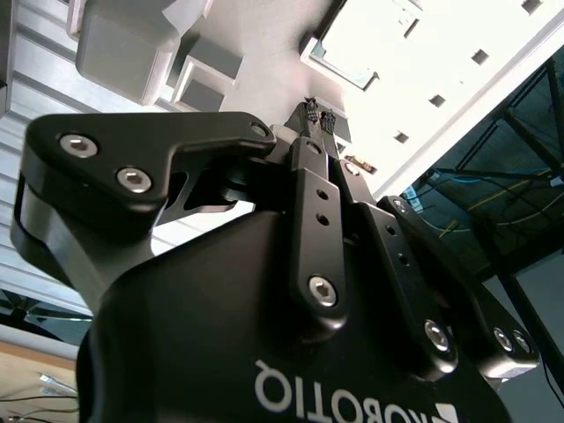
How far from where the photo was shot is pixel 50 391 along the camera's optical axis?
3.232 feet

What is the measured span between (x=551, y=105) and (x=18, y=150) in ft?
4.399

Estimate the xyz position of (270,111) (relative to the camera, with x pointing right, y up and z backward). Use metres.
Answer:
(-0.008, 0.079, -0.279)

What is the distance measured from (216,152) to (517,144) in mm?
1361

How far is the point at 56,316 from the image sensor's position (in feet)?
5.976

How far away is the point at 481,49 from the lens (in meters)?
0.247

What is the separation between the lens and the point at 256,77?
26.1 centimetres

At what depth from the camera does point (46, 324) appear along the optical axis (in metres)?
1.860

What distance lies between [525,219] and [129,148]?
1679 mm

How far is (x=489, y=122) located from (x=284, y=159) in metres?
1.223

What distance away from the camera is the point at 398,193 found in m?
0.329

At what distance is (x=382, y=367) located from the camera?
7.5 centimetres

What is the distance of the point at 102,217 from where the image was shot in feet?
0.246

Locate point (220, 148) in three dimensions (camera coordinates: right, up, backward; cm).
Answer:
(-1.8, 1.9, -10.5)

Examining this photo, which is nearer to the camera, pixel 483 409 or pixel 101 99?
pixel 483 409

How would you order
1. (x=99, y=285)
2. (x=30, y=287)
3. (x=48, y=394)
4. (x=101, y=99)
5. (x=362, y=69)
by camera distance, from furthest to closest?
(x=48, y=394), (x=30, y=287), (x=101, y=99), (x=362, y=69), (x=99, y=285)

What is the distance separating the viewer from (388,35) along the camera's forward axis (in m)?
0.230

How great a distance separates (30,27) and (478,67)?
322 mm

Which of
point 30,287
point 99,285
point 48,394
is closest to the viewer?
point 99,285

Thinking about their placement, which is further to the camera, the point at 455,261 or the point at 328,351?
the point at 455,261

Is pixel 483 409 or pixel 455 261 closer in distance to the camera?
pixel 483 409

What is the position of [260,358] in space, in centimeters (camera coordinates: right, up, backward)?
(-0.4, -2.7, -6.4)

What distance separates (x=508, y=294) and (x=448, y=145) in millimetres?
1169
